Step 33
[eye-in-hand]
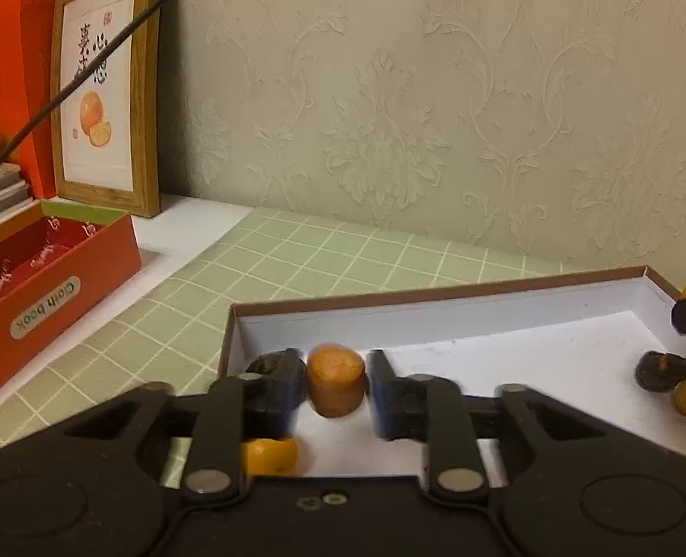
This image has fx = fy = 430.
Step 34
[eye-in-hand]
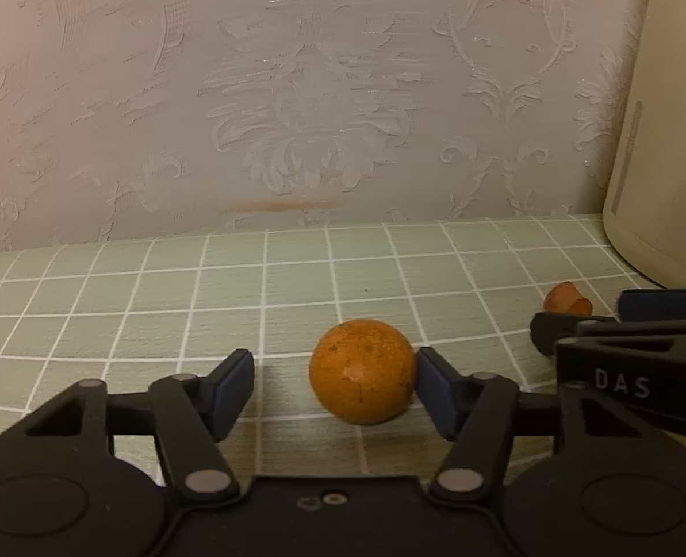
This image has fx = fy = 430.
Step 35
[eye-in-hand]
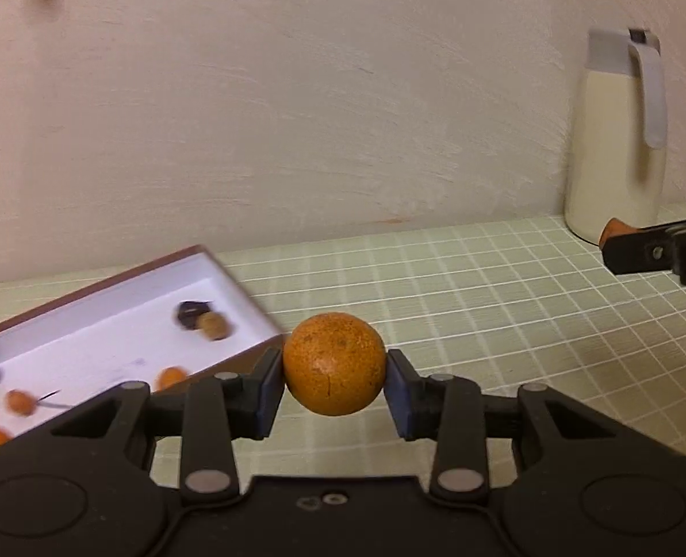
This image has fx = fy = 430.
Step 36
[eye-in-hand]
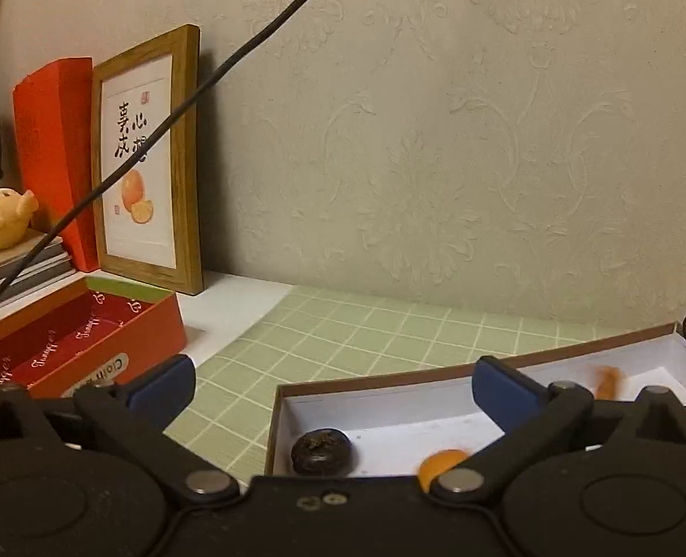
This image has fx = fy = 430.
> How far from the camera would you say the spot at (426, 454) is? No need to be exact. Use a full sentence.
The range from the camera to the spot at (426, 454) is 10 in.
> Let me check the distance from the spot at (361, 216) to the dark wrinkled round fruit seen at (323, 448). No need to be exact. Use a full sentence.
From the spot at (361, 216) to the dark wrinkled round fruit seen at (323, 448) it is 12 in.
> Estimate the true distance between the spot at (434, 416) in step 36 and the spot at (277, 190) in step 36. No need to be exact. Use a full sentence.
The distance from the spot at (434, 416) in step 36 to the spot at (277, 190) in step 36 is 14 in.
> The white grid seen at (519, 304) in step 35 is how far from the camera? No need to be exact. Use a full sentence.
Along the camera's viewing axis, the white grid seen at (519, 304) in step 35 is 16 in out.
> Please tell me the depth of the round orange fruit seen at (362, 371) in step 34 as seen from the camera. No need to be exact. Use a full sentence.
The camera's distance to the round orange fruit seen at (362, 371) in step 34 comes out to 5 in.
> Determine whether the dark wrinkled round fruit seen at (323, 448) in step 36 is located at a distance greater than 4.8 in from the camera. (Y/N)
Y
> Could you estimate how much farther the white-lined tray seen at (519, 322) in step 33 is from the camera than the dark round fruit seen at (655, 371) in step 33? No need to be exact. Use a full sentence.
The distance from the camera to the white-lined tray seen at (519, 322) in step 33 exceeds that to the dark round fruit seen at (655, 371) in step 33 by 3 in.
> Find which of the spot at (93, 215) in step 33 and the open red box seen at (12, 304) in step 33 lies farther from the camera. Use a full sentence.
Out of the spot at (93, 215) in step 33 and the open red box seen at (12, 304) in step 33, the one further from the camera is the spot at (93, 215) in step 33.
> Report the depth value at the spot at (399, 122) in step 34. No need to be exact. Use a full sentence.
The depth of the spot at (399, 122) in step 34 is 11 in.
